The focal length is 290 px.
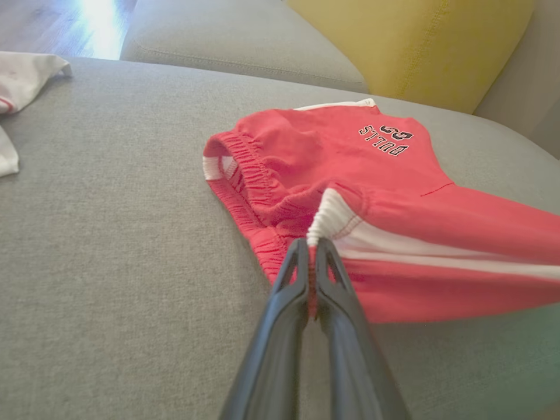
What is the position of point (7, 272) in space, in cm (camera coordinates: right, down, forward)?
(-15.3, 3.5, 16.8)

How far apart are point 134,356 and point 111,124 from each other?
0.209 metres

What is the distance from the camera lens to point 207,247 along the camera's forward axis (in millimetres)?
202

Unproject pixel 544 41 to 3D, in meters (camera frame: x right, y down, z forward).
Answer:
(0.640, -0.415, 0.616)

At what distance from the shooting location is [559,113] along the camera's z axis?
0.639 metres

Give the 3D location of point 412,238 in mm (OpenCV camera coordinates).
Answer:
(61, 13, 126)

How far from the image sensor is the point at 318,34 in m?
0.928

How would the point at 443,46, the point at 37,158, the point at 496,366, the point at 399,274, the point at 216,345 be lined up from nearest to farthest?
the point at 399,274
the point at 216,345
the point at 496,366
the point at 37,158
the point at 443,46

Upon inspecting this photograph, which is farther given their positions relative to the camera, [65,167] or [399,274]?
[65,167]

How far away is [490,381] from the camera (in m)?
0.187

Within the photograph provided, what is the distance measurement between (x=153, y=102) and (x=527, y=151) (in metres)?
0.617

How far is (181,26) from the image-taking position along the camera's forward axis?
2.056 ft

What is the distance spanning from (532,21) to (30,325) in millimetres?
1043

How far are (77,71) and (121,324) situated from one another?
32.4 centimetres

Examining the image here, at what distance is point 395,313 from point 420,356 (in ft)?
0.307

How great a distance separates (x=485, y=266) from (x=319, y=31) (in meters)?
1.142

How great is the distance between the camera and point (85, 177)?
0.733ft

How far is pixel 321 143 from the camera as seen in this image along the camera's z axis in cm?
28.6

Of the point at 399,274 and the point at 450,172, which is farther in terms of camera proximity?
the point at 450,172

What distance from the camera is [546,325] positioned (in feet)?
0.731

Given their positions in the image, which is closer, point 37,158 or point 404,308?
point 404,308

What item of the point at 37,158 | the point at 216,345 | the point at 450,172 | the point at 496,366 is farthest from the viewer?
the point at 450,172

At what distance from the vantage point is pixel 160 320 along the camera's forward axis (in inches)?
6.61
